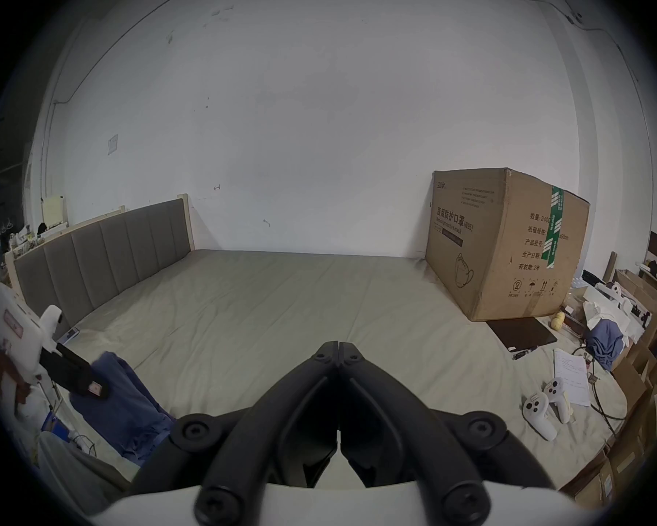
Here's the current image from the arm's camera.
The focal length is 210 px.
Q: From this vantage point, how far off is the spot at pixel x=221, y=207?
A) 24.0 in
B) 87.6 in
C) 45.9 in
A: C)
Q: Estimate how far from the lens the spot at pixel x=415, y=327 is.
A) 12.4 in
B) 22.3 in
A: B)
Q: Determine whether the spot at pixel x=351, y=318 is positioned at a distance of less than 10 in from the camera.
A) Yes
B) No
A: B)
Q: Give me the range from the camera to the spot at pixel x=184, y=329.
A) 14.5 in
B) 10.2 in
C) 7.2 in
D) 20.6 in
A: D)
Q: Distance of the spot at pixel x=255, y=391 from the lens?
A) 14.5 in
B) 9.2 in
A: A)
Q: In three-dimensional space, how far apart are the spot at pixel x=221, y=207 and the spot at pixel x=255, y=391?
A) 18.5 in
B) 28.7 in
C) 44.6 in
A: C)
